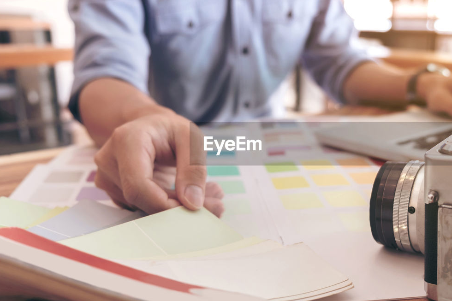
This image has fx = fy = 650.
I'd like to know the distance between the spot at [343, 253] and the green color swatch at [157, 235]. A rough figure will do. Tell me briefly. approx 105 millimeters
What depth does the camera see the color swatch card at [214, 256] at? A rough figure will do. Answer in a sentence. It's roughly 339 millimeters from the lens.
How far off is the camera lens at [398, 206] from whoever took this picture? A rough figure will do. Tell me briefly. Somewhere near 347 millimeters.
From the camera's point of view, which is nearer: the spot at [441, 256] or the green color swatch at [157, 235]? Answer in a sentence. The spot at [441, 256] is the nearer one.
Camera-to-spot at [384, 195] range? A rough figure will do. Answer in a sentence. That's 353 millimeters.
